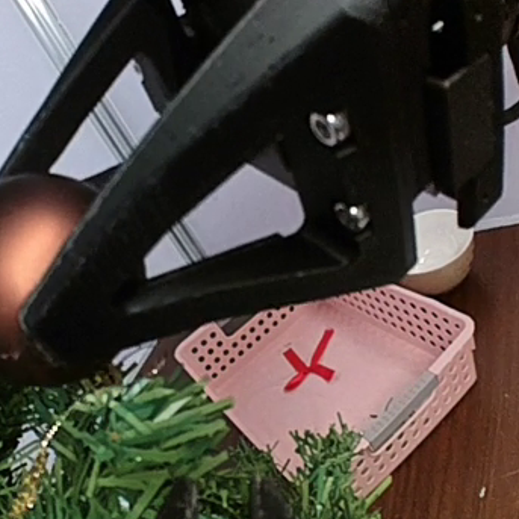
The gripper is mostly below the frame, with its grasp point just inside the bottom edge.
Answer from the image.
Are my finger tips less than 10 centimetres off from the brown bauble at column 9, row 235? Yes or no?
Yes
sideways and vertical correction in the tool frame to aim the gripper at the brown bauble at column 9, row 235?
4.0 centimetres left, 5.0 centimetres up
